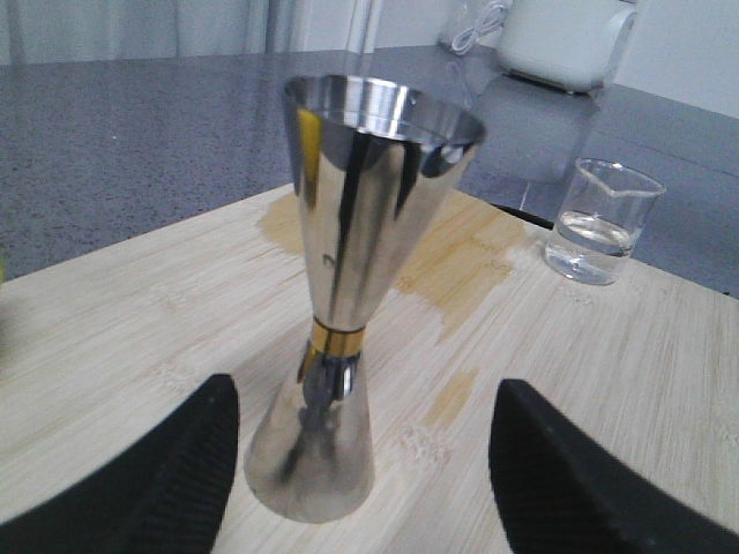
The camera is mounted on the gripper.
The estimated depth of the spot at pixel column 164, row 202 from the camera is 35.5 cm.
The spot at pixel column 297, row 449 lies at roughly 16.4 cm from the camera.
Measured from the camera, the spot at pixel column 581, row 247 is 32.6 cm away.
